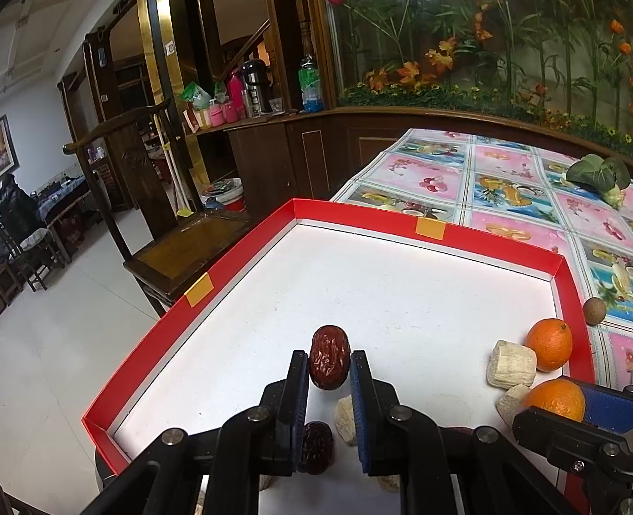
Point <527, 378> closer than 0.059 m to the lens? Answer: no
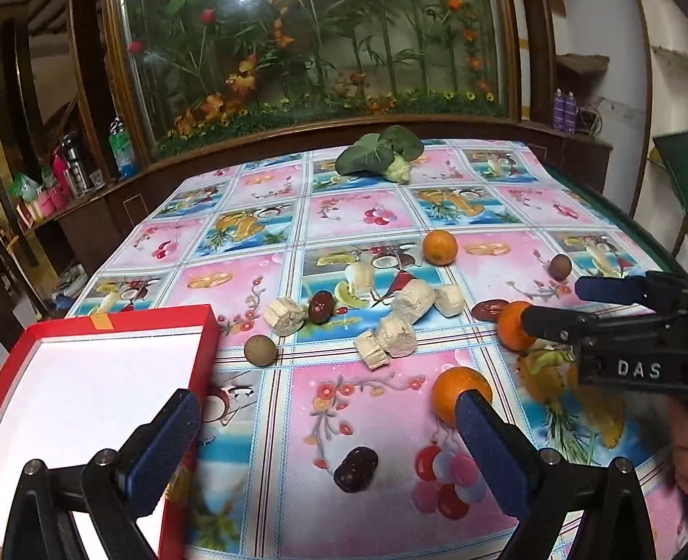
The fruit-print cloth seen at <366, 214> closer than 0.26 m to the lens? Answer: no
